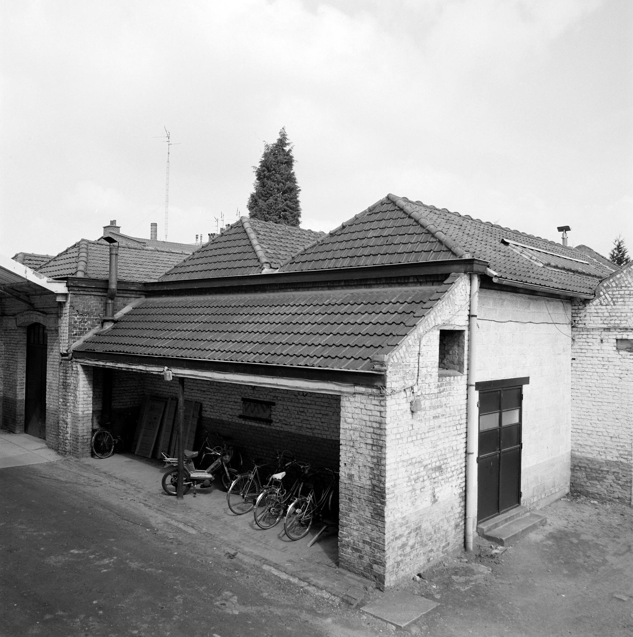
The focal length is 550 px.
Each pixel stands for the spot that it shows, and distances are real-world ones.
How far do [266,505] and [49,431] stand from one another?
24.9 ft

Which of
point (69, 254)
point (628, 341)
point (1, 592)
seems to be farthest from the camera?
point (69, 254)

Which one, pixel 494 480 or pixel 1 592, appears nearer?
pixel 1 592

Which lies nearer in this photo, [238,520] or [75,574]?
[75,574]

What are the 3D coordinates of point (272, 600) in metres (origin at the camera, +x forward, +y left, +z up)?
(6.71, 0.54, -3.45)

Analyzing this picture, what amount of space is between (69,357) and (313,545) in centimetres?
781

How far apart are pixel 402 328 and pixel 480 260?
1.62 meters

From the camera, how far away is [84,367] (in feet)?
42.2

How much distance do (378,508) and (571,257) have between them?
1022 cm

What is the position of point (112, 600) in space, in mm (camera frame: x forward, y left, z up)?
(6586, 2452, -3391)

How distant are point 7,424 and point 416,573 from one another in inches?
526

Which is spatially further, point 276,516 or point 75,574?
point 276,516

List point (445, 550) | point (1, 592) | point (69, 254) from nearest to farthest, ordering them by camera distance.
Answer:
point (1, 592), point (445, 550), point (69, 254)

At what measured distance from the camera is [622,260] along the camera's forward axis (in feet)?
124

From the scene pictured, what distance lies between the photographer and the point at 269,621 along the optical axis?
6.21 m

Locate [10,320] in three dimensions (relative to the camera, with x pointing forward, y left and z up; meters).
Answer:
(15.76, 8.81, -0.07)

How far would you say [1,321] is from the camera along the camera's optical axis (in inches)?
637

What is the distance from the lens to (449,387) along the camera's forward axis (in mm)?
7953

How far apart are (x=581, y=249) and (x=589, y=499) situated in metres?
9.60

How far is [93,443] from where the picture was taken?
12969 mm

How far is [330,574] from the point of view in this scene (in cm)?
730

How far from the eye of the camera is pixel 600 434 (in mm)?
10867

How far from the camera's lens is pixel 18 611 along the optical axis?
625 cm
